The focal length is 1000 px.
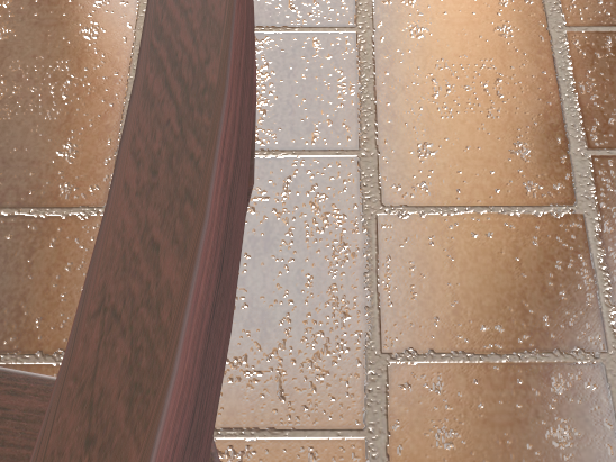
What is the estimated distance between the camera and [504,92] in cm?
186

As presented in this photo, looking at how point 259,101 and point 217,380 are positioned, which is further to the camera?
point 259,101

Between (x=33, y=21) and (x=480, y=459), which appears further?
(x=33, y=21)

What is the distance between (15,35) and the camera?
1958mm

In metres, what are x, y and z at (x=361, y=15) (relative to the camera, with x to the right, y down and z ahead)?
(0.11, -0.43, 1.97)

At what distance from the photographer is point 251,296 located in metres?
1.65

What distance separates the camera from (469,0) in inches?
78.0

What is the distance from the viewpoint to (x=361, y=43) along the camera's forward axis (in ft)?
6.33

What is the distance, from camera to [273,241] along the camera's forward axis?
1704 mm

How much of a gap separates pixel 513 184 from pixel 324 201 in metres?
0.34

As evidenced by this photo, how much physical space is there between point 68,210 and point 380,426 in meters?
0.66

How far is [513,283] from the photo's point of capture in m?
1.65

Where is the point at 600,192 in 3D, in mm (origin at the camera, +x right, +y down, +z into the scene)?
(515, -67, 1739)

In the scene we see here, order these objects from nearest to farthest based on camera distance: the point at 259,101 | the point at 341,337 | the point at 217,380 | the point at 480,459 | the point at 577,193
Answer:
1. the point at 217,380
2. the point at 480,459
3. the point at 341,337
4. the point at 577,193
5. the point at 259,101

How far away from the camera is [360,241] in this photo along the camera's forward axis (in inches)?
66.9

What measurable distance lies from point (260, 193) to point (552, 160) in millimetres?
527

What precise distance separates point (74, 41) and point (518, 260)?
3.13ft

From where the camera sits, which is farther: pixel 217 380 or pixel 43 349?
pixel 43 349

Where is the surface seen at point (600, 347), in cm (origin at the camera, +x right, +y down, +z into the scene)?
(46, 18, 159)

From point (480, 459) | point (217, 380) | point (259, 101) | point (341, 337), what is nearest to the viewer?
point (217, 380)

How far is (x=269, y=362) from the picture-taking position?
1590mm

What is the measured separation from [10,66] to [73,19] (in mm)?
161

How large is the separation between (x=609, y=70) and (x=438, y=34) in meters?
0.34
